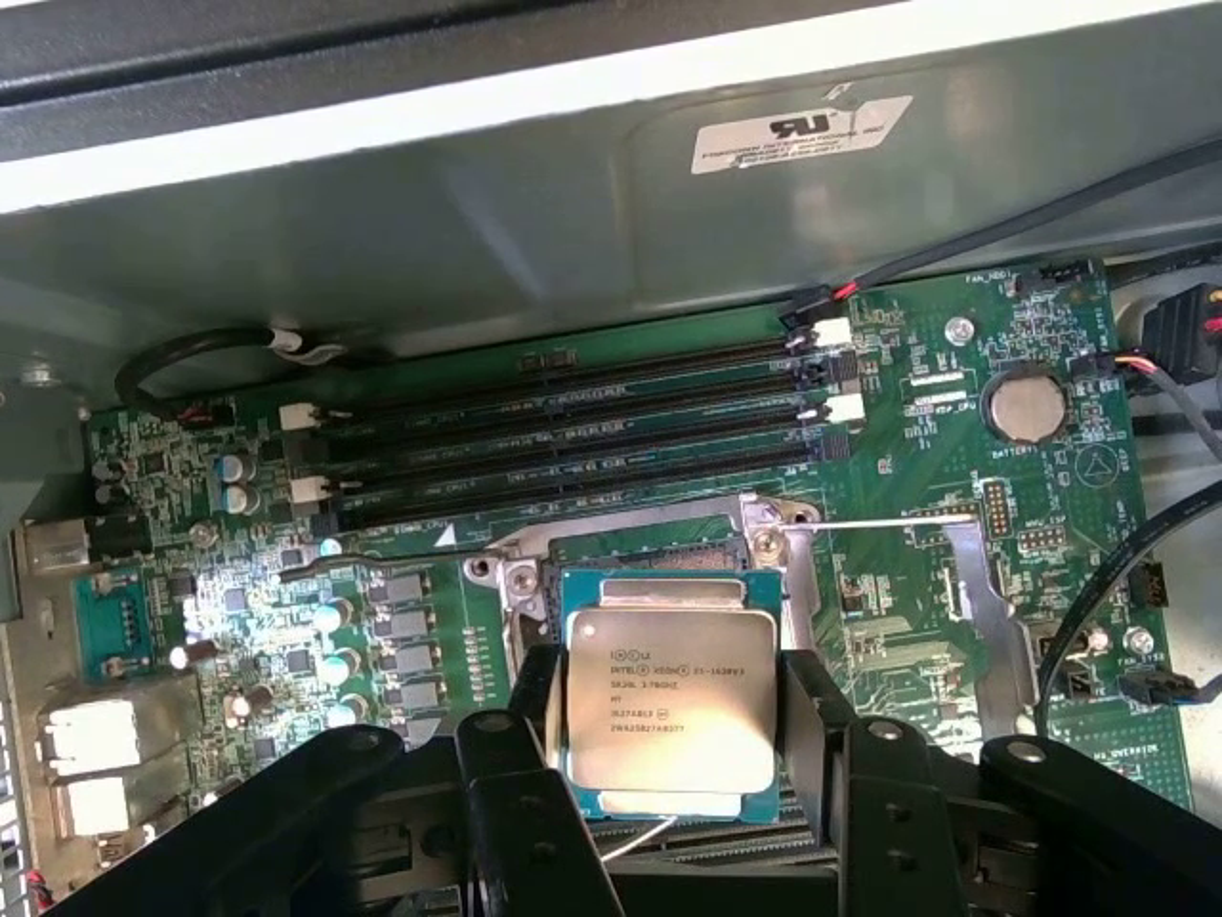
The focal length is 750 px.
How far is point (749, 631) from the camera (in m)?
0.139
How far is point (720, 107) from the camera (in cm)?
9.8
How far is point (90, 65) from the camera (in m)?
0.069
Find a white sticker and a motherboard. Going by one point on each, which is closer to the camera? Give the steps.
White sticker: at (821, 132), depth: about 11.0 cm
Motherboard: at (340, 545), depth: about 22.1 cm
Depths: 11.0 < 22.1
Closer: white sticker
